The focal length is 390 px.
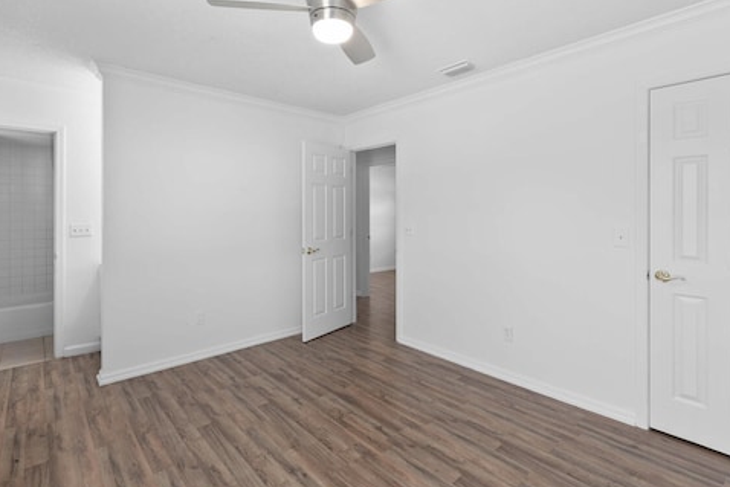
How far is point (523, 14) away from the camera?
7.31ft

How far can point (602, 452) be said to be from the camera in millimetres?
2273

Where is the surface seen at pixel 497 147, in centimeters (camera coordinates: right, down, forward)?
(107, -80, 316)

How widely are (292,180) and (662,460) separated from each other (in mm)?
3671

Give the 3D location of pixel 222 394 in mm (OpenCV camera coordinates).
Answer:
(-1066, 1113, 2925)

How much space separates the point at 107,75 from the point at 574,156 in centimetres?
358

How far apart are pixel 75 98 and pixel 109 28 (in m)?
1.66

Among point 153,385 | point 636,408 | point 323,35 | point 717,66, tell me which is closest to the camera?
point 323,35

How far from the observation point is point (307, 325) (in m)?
4.08

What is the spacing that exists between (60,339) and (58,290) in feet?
1.50

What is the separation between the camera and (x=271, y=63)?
2.92m

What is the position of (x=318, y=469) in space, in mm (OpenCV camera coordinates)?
(-249, 1181, 2103)

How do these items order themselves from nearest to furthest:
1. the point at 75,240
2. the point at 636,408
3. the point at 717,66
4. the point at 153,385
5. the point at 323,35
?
the point at 323,35 → the point at 717,66 → the point at 636,408 → the point at 153,385 → the point at 75,240

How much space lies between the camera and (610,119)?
8.36ft

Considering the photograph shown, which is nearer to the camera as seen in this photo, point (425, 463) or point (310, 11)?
point (310, 11)

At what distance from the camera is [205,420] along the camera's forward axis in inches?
101

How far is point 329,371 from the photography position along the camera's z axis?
3.35 meters

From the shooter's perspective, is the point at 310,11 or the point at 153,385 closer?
the point at 310,11

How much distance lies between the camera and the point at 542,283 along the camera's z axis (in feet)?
9.72

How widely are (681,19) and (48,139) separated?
6046mm

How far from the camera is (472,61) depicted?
2.92 metres

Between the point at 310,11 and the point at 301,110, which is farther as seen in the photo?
the point at 301,110

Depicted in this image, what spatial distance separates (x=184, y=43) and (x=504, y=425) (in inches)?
130
